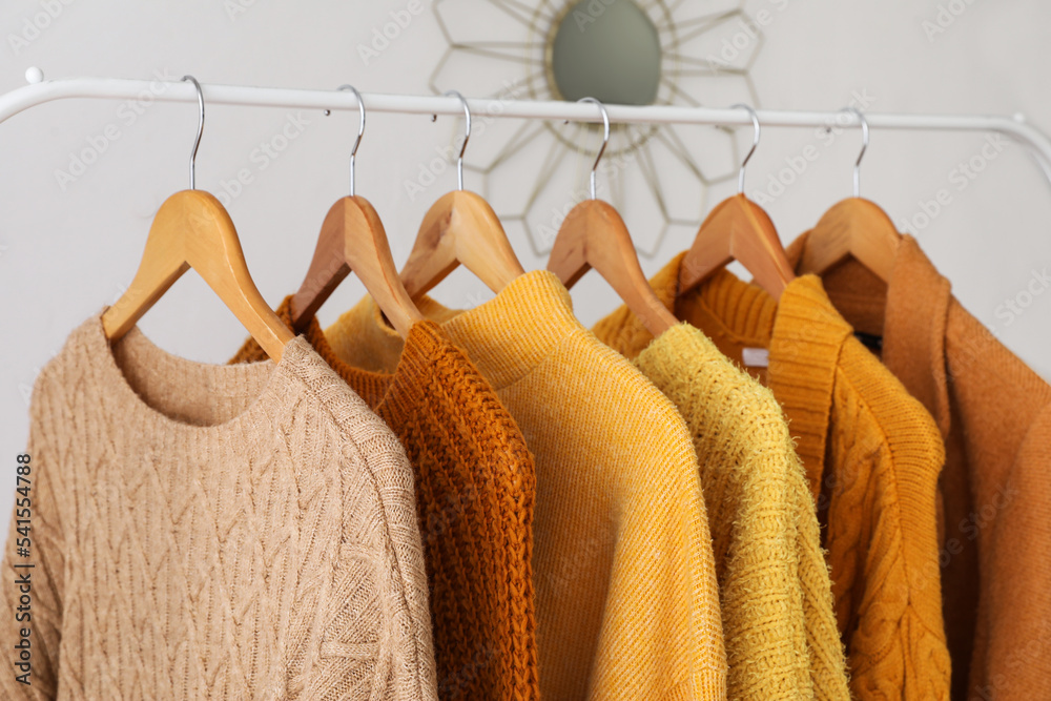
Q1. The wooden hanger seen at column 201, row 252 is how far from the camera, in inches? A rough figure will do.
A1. 34 in.

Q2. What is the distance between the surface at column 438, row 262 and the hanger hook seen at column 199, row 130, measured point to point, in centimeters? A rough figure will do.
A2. 20 cm.

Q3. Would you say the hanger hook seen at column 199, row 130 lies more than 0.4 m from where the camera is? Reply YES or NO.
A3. YES.

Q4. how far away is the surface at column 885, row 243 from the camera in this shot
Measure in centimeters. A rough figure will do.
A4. 110 cm.

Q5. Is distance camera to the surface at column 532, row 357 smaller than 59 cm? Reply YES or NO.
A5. NO.

